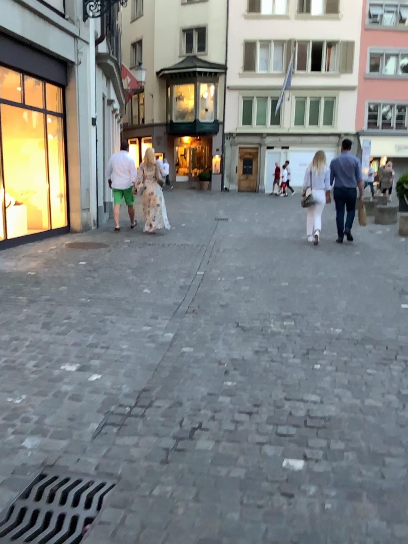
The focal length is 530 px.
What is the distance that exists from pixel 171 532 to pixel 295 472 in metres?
0.65

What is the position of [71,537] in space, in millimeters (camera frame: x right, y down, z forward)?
(-491, 984, 1956)

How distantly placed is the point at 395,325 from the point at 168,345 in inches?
76.2

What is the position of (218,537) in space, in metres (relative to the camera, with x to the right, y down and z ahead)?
(0.05, 0.97, 1.94)

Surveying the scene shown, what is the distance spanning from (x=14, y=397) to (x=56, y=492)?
0.95m

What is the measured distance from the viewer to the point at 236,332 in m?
4.28

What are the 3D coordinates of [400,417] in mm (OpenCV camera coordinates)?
(1047, 777, 2837)

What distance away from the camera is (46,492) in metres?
2.24

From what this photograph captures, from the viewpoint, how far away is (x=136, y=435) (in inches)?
106

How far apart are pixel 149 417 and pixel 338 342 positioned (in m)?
1.78

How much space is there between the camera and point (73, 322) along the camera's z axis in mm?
4442

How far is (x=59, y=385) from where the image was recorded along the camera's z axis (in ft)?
10.6

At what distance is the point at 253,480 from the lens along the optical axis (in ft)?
7.50

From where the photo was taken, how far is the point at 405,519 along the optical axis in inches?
79.6

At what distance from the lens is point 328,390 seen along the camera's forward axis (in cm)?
319

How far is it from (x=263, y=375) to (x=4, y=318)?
2332 millimetres

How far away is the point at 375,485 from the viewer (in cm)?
224
